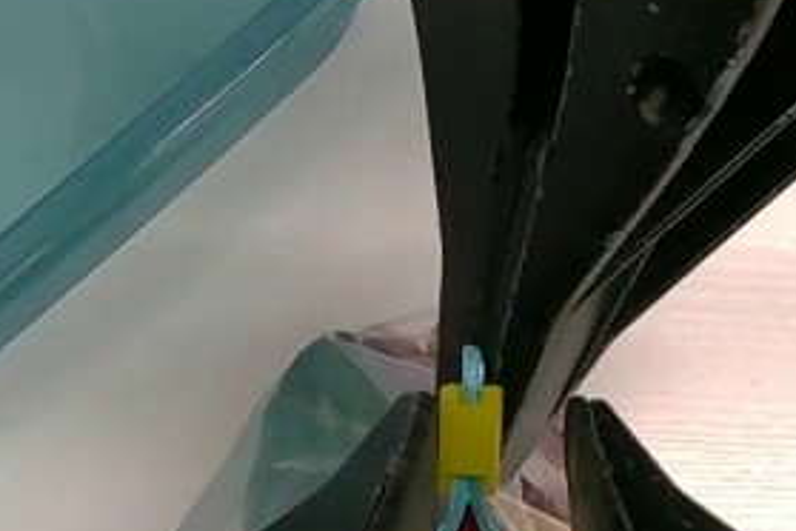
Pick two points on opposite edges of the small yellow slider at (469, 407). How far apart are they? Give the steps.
True span ≈ 2.1 cm
Edge pixels: (469, 346), (469, 501)
Span in pixels = 501 − 346 = 155 px
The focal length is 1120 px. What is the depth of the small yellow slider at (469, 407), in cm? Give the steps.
Distance = focal length × true span ÷ span in pixels = 1120 × 2.1 ÷ 155 = 15.2 cm
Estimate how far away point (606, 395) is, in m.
0.349
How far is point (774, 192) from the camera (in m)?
0.173
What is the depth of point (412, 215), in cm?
36.2
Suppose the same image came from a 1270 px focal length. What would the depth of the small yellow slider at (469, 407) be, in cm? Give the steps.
Distance = focal length × true span ÷ span in pixels = 1270 × 2.1 ÷ 155 = 17.2 cm
